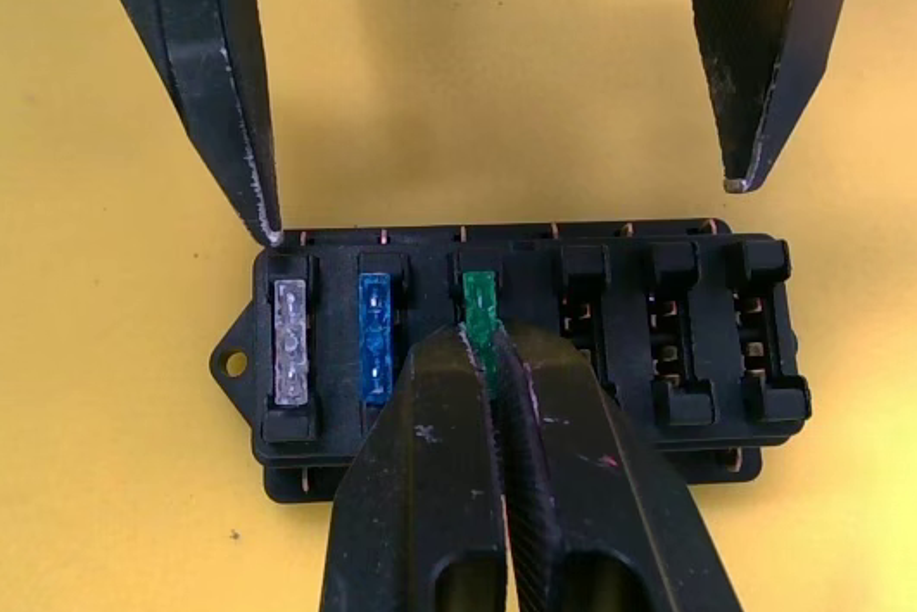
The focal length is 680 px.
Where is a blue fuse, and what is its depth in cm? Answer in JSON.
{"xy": [375, 339], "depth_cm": 10.4}
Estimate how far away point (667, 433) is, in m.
0.105
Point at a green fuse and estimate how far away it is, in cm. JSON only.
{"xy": [477, 301], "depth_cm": 10.7}
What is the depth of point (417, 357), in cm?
9.2
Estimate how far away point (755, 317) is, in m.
0.111
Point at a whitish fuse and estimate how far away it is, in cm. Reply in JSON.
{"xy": [290, 346], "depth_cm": 10.3}
